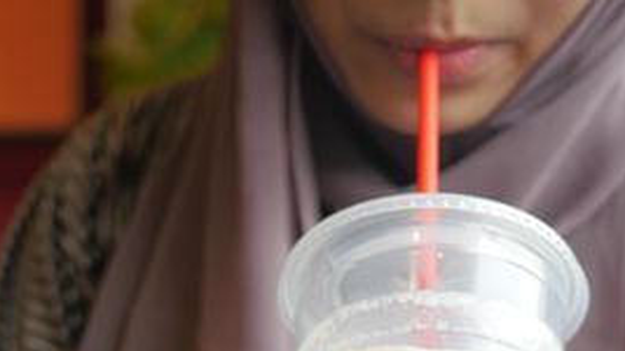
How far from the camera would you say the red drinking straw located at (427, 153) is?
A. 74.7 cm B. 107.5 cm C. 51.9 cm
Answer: A.
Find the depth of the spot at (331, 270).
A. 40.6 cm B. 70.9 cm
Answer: B.
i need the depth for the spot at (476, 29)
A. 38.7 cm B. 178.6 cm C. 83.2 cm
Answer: C.
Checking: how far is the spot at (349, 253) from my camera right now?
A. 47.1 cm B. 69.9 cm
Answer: B.
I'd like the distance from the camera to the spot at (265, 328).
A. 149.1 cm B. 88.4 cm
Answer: B.
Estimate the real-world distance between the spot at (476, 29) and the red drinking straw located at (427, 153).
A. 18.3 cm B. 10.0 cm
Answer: B.
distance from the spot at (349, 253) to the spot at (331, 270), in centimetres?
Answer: 1.2 cm
